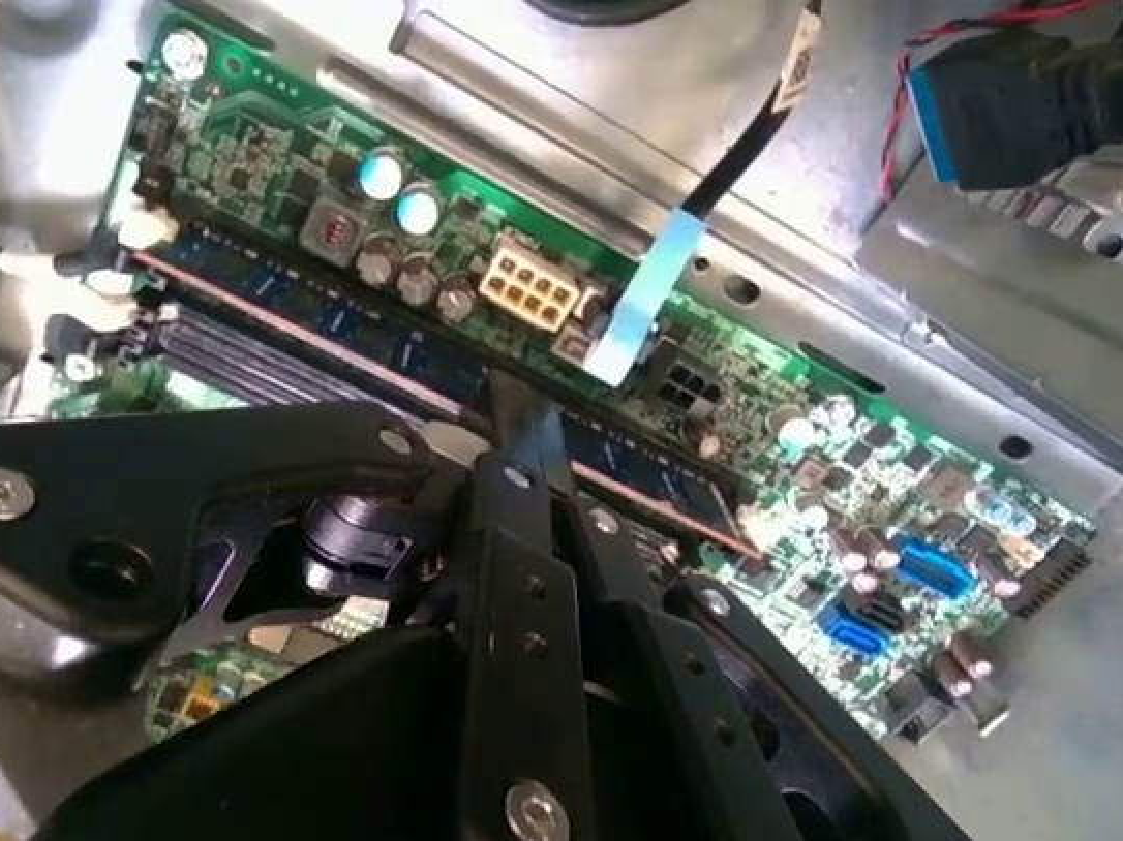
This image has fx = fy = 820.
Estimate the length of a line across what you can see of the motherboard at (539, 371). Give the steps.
Actual size ~ 23.9 cm
Endpoints: (110, 204), (1067, 577)
Size in the image = sqrt((1067 - 110)**2 + (577 - 204)**2) = 1027 px
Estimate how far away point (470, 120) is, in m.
0.17
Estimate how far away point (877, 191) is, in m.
0.18
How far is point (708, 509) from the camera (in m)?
0.18
